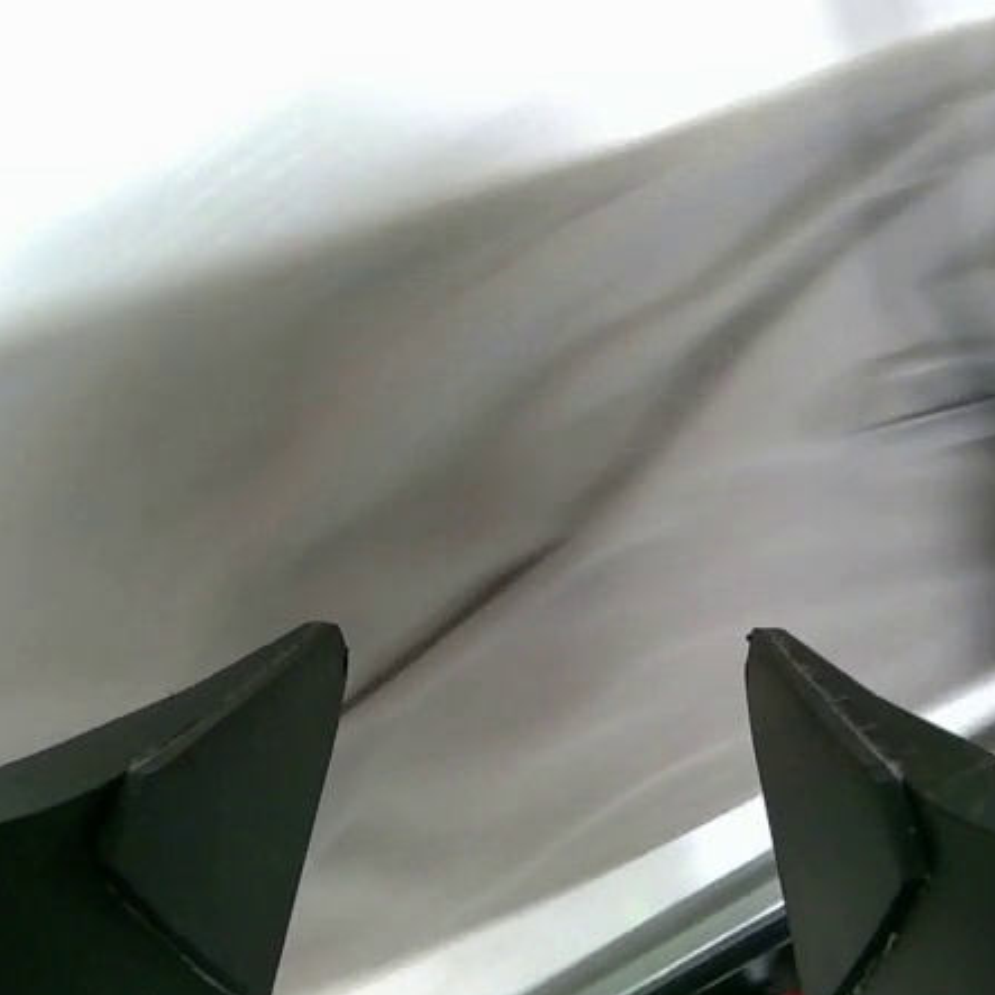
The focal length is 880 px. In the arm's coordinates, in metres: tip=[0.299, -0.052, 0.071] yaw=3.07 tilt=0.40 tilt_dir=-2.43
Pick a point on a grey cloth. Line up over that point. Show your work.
Grey cloth: pixel (899, 364)
Going straight down, the gripper lands at: (470, 465)
Error right in the picture ≈ 0.107 m
Error up in the picture ≈ 0.013 m
Picture right, in the arm's axes = (cos(yaw), sin(yaw)) = (cos(3.07), sin(3.07)) = (-0.997, 0.072)
Picture up, in the arm's axes = (-sin(yaw), cos(yaw)) = (-0.072, -0.997)
Move = error right · picture right + error up · picture up = 0.107 · (-0.997, 0.072) + 0.013 · (-0.072, -0.997) = (-0.108, -0.005) m
Target = tip + move = (0.299, -0.052) + (-0.108, -0.005) = (0.191, -0.057) m
Distance to move = √((-0.108)² + (-0.005)²) = 0.108 m
Lined up before the move (within 0.02 m)? 0.108 ≥ 0.02, so no
